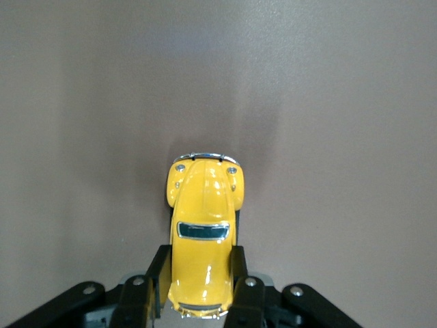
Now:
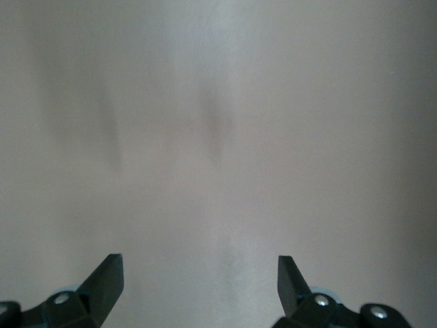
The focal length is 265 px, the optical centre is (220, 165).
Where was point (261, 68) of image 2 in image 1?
[415, 224]
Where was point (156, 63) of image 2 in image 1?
[290, 196]
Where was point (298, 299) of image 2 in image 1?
on the gripper
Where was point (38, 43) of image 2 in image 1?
[152, 146]
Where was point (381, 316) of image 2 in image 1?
on the gripper
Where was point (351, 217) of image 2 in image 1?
out of view
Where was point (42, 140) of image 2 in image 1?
[128, 259]
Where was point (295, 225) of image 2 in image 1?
out of view
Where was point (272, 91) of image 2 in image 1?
[420, 253]
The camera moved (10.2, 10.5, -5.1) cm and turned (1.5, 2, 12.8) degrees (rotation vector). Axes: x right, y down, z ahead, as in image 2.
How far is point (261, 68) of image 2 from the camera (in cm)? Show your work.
In image 1: (415, 224)
Lens distortion: small
Corrected for the turn = (415, 224) rotated by (-1.5, -2, -12.8) degrees = (411, 187)
Parallax in x = 411 - 261 = 150 px
Pixels from centre = 411 - 220 = 191 px
Depth = (focal length × move right - pixels from centre × move ahead) / parallax = (265 × 10.2 - 191 × (-5.1)) / 150 = (2703 - (-974.1)) / 150 = 3677.1 / 150 = 24.5 cm
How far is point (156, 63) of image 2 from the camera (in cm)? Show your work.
In image 1: (290, 196)
Lens distortion: small
Corrected for the turn = (290, 196) rotated by (-1.5, -2, -12.8) degrees = (286, 188)
Parallax in x = 286 - 156 = 130 px
Pixels from centre = 286 - 220 = 66 px
Depth = (focal length × move right - pixels from centre × move ahead) / parallax = (265 × 10.2 - 66 × (-5.1)) / 130 = (2703 - (-336.6)) / 130 = 3039.6 / 130 = 23.4 cm
